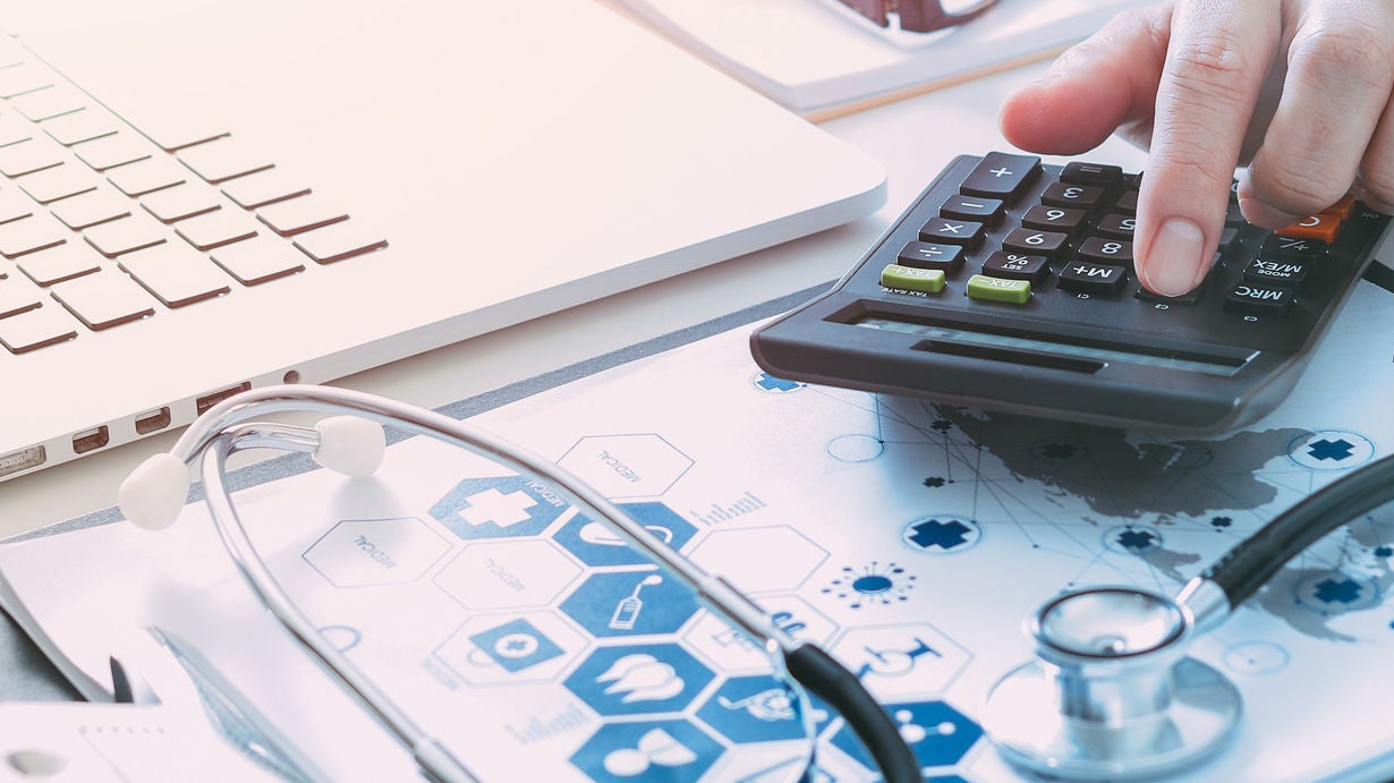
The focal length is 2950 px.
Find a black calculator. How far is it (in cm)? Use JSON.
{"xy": [1073, 304], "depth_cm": 67.9}
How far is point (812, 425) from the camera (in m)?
0.679
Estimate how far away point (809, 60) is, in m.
0.838
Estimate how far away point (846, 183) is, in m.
0.770
